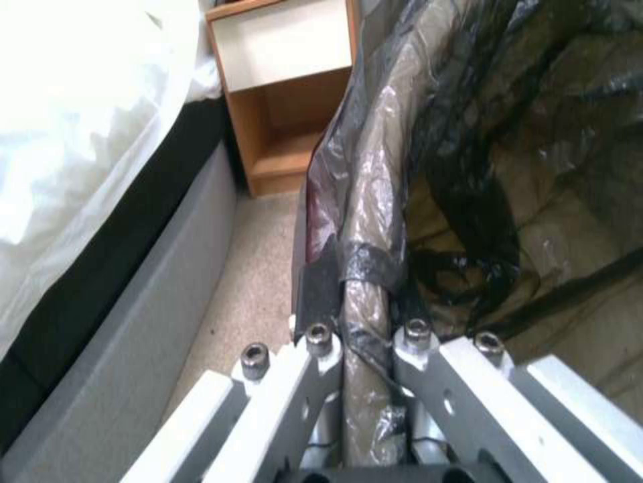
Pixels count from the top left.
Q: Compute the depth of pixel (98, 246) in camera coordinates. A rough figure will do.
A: Its depth is about 50cm.
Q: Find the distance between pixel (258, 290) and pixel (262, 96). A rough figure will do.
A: roughly 66cm
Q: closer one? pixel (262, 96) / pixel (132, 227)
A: pixel (132, 227)
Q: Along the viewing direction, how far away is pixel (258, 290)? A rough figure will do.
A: About 84cm from the camera.
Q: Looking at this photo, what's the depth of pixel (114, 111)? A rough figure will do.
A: 49cm, roughly.
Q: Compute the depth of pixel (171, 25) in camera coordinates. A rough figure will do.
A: Its depth is about 61cm.
